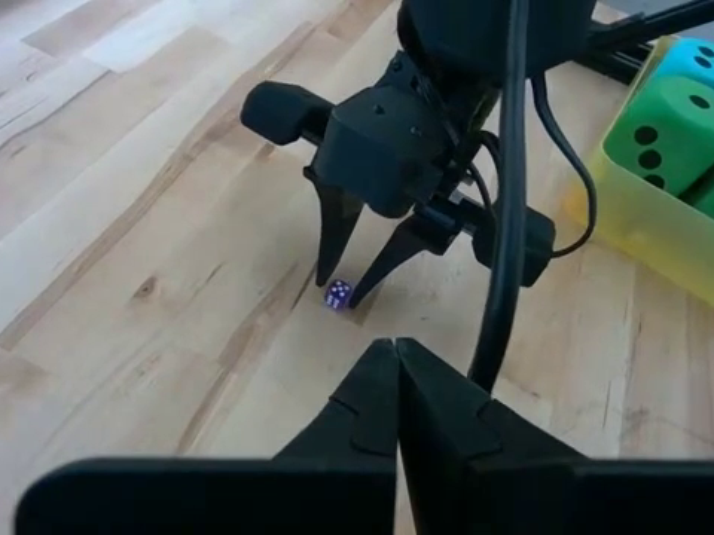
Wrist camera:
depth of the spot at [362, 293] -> about 302 mm
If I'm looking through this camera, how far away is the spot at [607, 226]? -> about 390 mm
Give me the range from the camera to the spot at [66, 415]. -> about 243 mm
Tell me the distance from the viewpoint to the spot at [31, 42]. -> about 387 mm
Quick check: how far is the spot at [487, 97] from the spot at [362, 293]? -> about 134 mm
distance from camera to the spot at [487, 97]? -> about 237 mm
